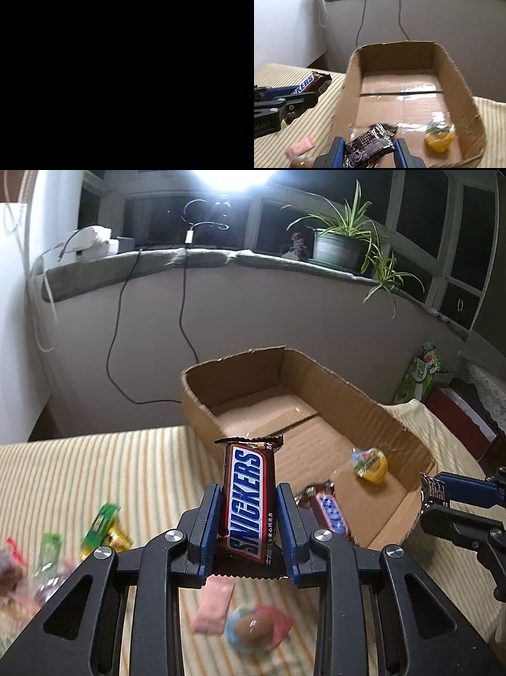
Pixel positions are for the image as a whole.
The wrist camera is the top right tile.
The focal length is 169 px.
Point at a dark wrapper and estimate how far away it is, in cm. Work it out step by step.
Position in the image: (369, 150)
Edge pixels: (356, 138), (373, 163)
Size in the image = sqrt((373 - 356)**2 + (163 - 138)**2) = 30 px
True size ~ 2.2 cm
Depth = focal length * true size / size in the image = 169 * 2.2 / 30 = 12.4 cm
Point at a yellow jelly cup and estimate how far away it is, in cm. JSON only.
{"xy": [439, 141], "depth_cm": 19.8}
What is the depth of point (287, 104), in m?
0.152
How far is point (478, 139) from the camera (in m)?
0.158
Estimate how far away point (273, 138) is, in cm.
26.3
